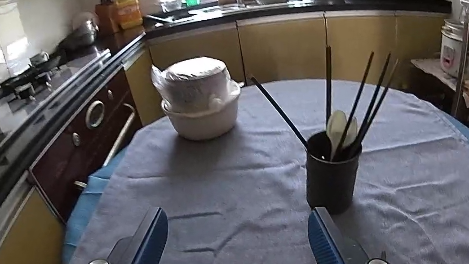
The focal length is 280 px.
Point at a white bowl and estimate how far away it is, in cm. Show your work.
Location: (202, 126)
Edges: (171, 122), (237, 111)
Span in pixels = sqrt((237 - 171)**2 + (122 - 111)**2) = 67 px
True span ~ 14.7 cm
Depth = focal length * true span / span in pixels = 280 * 14.7 / 67 = 61.4 cm
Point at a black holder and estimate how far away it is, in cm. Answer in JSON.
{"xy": [329, 181], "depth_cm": 35.7}
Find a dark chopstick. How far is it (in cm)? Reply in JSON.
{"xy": [342, 140], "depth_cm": 37.2}
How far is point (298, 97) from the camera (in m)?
0.727
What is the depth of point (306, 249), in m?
0.346
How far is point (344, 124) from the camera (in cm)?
37.0
